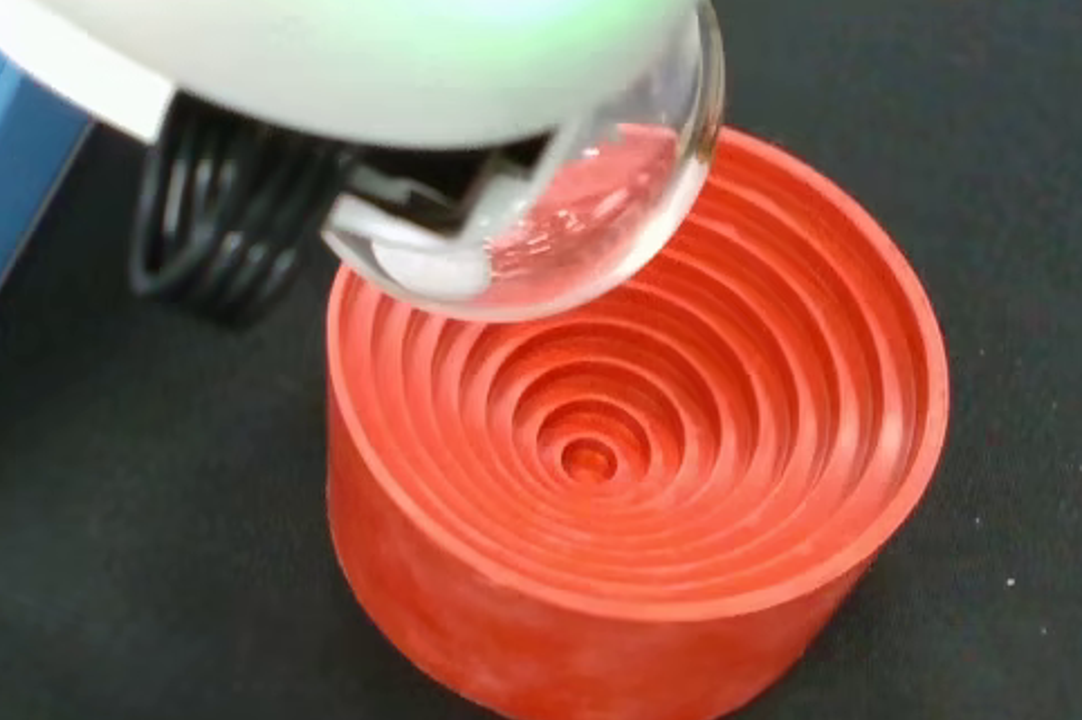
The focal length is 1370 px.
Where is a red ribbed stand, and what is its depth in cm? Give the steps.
Position in the image: (607, 510)
Edge pixels: (341, 564), (942, 344)
Apparent size = sqrt((942 - 341)^2 + (564 - 344)^2) = 640 px
Real size: about 9.6 cm
Depth = focal length * real size / apparent size = 1370 * 9.6 / 640 = 20.6 cm
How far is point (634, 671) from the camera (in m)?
0.20
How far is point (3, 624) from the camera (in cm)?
22.8
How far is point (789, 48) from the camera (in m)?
0.30
